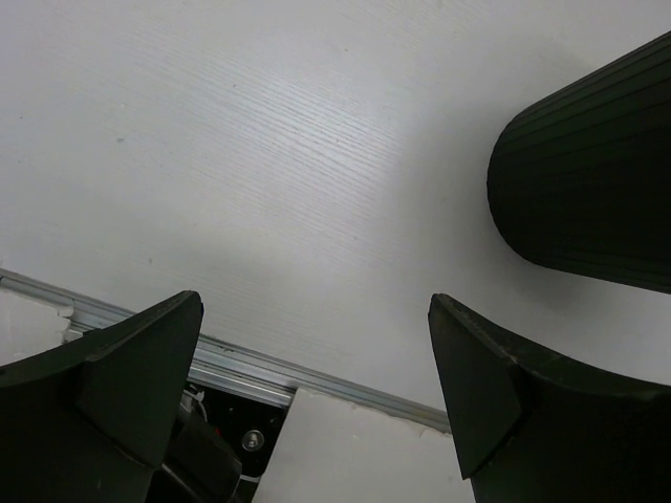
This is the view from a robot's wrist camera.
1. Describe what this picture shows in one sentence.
Two dark gripper fingers reach over a pale, worn surface with a metal rail along its lower part, and a dark ribbed object sits at the right.
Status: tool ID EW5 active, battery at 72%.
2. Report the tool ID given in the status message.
The tool ID is EW5.
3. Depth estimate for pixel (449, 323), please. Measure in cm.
It's roughly 12.6 cm from the lens.
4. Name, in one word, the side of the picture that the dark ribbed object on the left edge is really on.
Right
